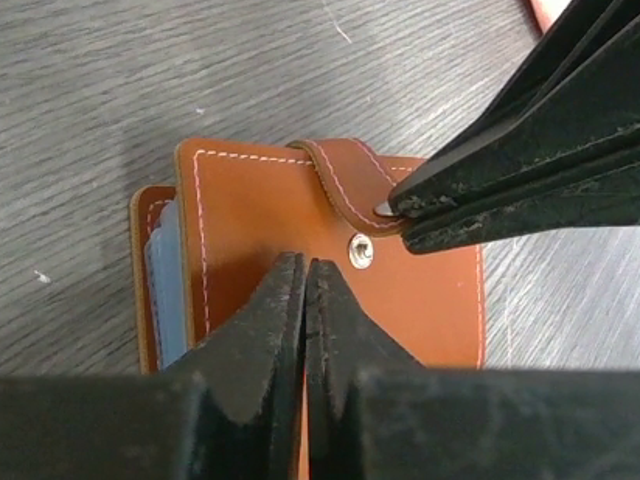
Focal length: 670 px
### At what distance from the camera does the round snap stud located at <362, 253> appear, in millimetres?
167 mm.

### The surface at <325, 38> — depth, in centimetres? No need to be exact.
20 cm.

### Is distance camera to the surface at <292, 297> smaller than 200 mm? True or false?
True.

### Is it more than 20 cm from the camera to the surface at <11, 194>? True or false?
False.

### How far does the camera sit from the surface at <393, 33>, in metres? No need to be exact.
0.23 m.

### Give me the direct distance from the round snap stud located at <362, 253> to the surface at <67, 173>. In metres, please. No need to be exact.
0.07 m.

